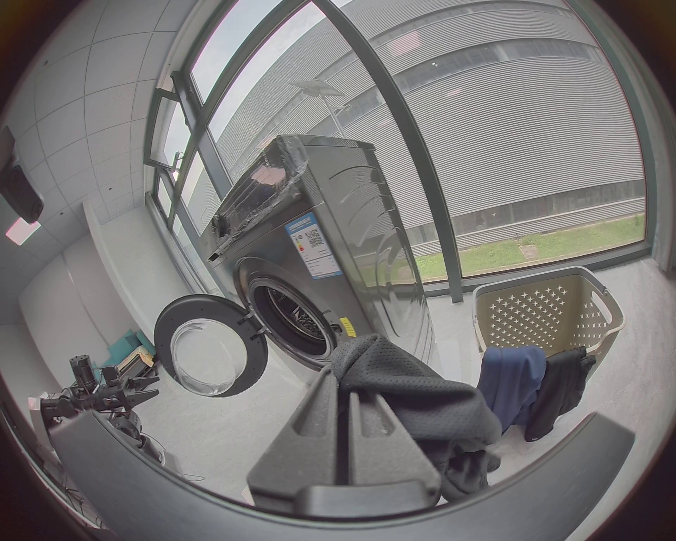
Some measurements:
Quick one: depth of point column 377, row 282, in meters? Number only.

0.364

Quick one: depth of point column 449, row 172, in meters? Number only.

0.728

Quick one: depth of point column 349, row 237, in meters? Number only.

0.309

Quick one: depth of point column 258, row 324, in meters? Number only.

0.648

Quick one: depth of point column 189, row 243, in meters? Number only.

2.659

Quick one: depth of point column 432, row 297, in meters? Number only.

1.031

